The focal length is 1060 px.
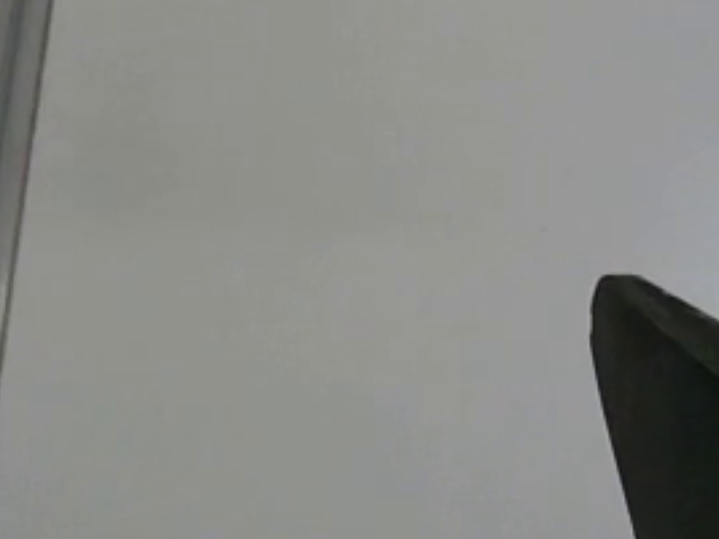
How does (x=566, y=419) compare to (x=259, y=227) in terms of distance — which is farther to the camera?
(x=259, y=227)

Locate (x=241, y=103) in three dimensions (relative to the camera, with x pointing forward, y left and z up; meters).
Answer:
(0.487, 0.055, 0.078)

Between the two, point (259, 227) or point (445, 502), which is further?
point (259, 227)

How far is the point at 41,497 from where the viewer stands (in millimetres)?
463

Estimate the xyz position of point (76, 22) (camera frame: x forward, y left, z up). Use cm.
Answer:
(51.4, 14.1, 12.3)

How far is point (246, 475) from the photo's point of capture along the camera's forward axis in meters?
0.449

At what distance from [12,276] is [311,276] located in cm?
14.6

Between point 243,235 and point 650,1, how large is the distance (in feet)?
0.684

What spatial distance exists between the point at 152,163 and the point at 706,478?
405 millimetres

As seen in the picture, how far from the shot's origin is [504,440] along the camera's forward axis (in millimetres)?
432

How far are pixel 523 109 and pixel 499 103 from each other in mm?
11

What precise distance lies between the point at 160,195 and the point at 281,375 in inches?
4.05

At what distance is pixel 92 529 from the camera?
45.6 centimetres

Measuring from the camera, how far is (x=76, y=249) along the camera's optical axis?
0.487m

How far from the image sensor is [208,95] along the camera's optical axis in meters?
0.491

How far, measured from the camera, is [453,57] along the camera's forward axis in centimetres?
47.2

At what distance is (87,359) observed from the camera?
0.474 meters

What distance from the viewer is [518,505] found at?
42.6cm

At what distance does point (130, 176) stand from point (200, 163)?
0.113 feet

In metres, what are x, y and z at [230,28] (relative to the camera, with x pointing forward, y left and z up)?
(0.497, 0.062, 0.116)
